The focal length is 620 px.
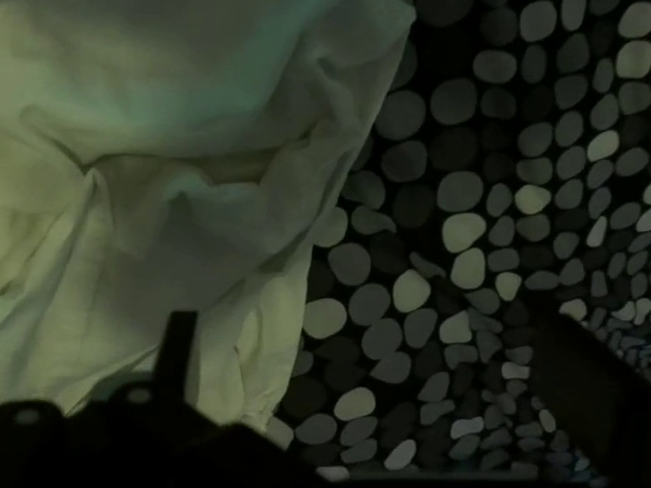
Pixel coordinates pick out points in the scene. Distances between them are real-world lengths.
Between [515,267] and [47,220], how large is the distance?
30.3 cm

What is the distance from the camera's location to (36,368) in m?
0.279

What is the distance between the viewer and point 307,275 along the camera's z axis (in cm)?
34.2

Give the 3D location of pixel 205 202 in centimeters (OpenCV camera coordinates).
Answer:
(-5.2, -1.8, 26.5)

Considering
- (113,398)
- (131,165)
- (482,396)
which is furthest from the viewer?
(482,396)

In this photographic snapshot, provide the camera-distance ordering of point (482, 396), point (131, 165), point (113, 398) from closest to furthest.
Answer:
point (113, 398)
point (131, 165)
point (482, 396)

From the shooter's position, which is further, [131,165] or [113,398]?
[131,165]

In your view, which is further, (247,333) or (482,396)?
(482,396)

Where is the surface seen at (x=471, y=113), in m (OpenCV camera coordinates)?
(0.082, -0.074, 0.370)

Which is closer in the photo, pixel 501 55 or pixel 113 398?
pixel 113 398

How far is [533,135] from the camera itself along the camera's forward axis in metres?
0.390

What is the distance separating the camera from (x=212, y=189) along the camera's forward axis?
26.6 centimetres

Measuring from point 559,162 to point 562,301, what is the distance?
0.357 feet

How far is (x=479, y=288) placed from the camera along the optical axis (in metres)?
0.432

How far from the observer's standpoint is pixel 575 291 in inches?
18.33

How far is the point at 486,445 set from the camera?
1.695 ft

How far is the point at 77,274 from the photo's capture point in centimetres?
26.6

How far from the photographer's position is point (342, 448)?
437mm

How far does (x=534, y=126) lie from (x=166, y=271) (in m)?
0.236

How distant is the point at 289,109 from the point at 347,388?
204 millimetres

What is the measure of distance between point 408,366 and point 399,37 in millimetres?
219

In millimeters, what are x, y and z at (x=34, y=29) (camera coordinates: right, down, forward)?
(-111, -83, 229)

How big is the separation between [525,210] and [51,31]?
302 mm
